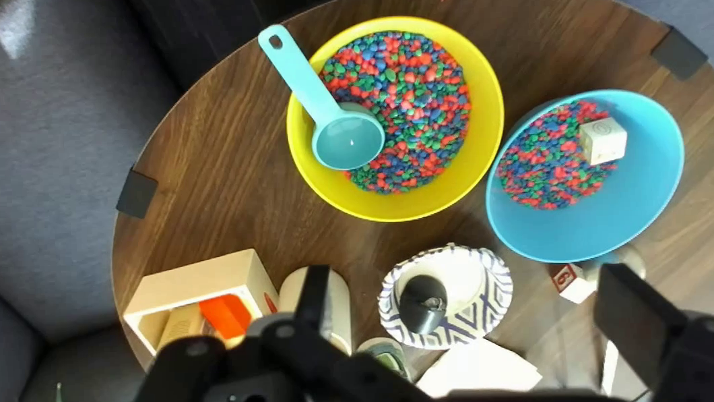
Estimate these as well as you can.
From the viewpoint of this shot, is the square wooden box at (x=196, y=278) under 240mm away?
=> No.
Work out whether the surface at (x=295, y=271) or the pale block at (x=603, y=141) is the more distant one.
=> surface at (x=295, y=271)
Tell me the distance from the viewpoint to the white bowl at (x=462, y=283). In millimeters, please. Leave out the unit.
=> 559
depth of the surface at (x=3, y=102)
In millimeters, please. Leave out the unit.
=> 1068
